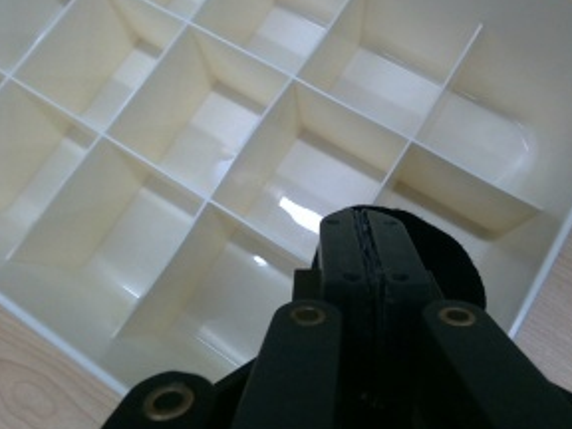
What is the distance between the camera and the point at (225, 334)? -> ~20.9 centimeters
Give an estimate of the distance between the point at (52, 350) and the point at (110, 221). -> ~6.9 centimeters
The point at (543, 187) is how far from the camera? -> ~18.3 centimeters
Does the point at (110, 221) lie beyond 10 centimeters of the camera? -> yes
